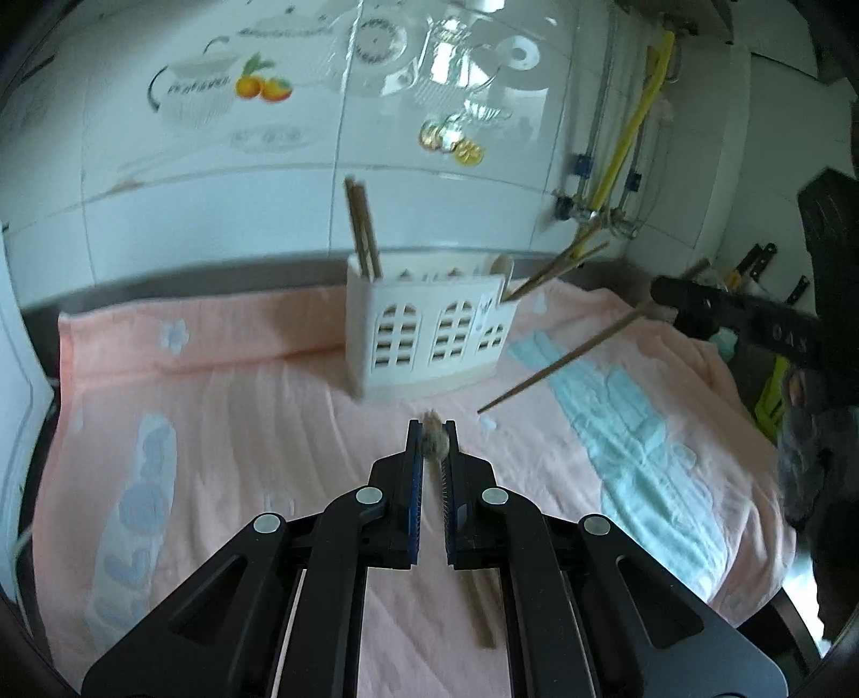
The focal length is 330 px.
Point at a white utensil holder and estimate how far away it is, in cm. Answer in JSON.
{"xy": [428, 328], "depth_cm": 32.0}
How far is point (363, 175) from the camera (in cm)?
35.0
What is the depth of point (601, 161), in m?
0.479
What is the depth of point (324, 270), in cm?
37.3
